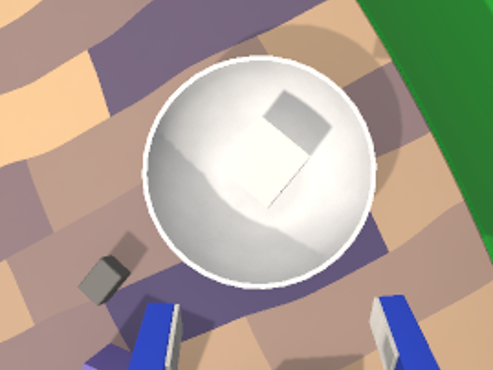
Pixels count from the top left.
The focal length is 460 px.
1. Is the gripper currently to the right of the point at (55,129), so that it must move left?
(A) Yes
(B) No
(A)
2. How far must you still advance to be level with the block @ (103,279)?
(A) 42mm
(B) 119mm
(C) 59mm
(D) 84mm
(B)
3. What is the fingertip distance to the cube @ (262,160)?
(A) 79mm
(B) 134mm
(B)
4. Left of the end effector or right of it, where's the block @ (103,279)?
(A) left
(B) right
(A)
5. What depth would a depth sensor at the camera report for the bowl @ (224,209)?
(A) 1423mm
(B) 658mm
(C) 304mm
(C)
6. Figure out whether the bowl @ (224,209) lies left or right of the hand.
(A) right
(B) left
(B)
7. What's the remaining forward stroke to the point at (55,129)?
(A) 196mm
(B) 91mm
(A)
